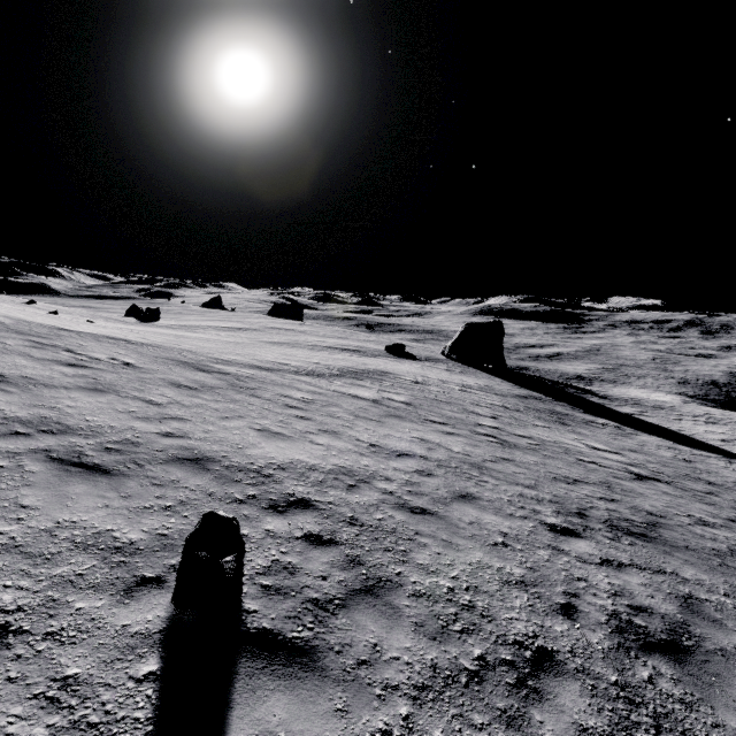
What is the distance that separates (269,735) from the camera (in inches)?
122

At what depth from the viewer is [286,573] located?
497 centimetres

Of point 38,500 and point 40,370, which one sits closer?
point 38,500

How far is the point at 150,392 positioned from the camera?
10016 millimetres

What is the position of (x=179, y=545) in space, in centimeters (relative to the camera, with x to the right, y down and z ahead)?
(-250, 237, 490)

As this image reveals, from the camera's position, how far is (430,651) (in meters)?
4.36

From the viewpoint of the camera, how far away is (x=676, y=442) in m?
25.0

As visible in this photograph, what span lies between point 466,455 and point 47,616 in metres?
10.0

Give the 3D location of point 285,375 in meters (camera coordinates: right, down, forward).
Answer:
(-3.91, 0.36, 17.50)

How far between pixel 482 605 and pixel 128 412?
8.13m

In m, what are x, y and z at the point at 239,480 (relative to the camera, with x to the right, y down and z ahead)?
(-2.39, 2.09, 6.85)

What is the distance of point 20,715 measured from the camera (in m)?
2.77

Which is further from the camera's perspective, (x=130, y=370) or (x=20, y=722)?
(x=130, y=370)

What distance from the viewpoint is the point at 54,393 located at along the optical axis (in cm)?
823

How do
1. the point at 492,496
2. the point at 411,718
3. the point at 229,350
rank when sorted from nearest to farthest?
the point at 411,718 → the point at 492,496 → the point at 229,350

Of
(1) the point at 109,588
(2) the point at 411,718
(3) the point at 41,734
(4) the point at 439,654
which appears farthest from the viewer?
(4) the point at 439,654

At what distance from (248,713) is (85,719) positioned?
1242 mm

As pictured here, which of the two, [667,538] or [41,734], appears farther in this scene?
[667,538]

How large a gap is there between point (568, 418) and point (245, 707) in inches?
1009

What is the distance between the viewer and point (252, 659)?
3.69 meters

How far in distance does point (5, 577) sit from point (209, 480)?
2973 mm

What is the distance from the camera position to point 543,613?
5.43 metres

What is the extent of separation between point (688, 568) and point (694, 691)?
406 cm
